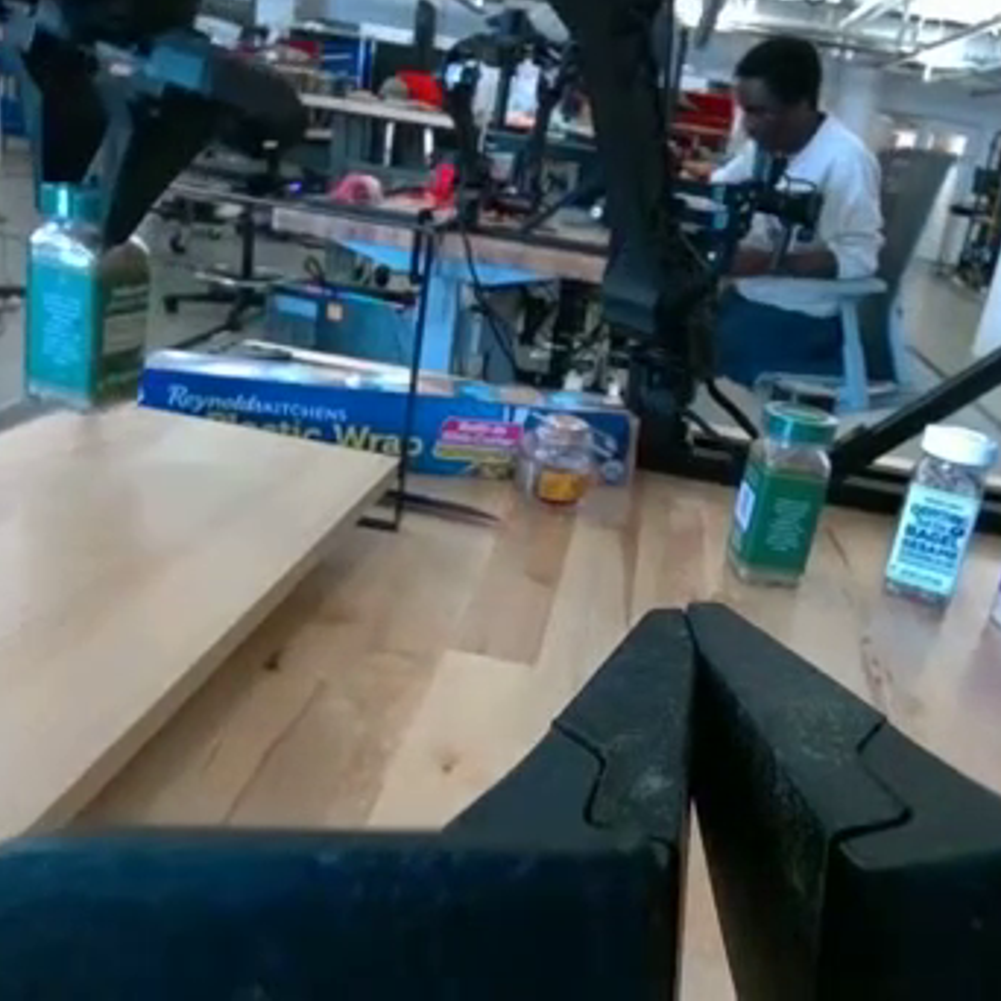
Which way do you tap the white lid, left or right in this view, to open the gap between it and the green-lidded spice jar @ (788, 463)?
right
Which side of the image centre has room free of the green-lidded spice jar, right or left?
left
Counting pixel columns from the left edge, does the white lid come after the middle column?
yes
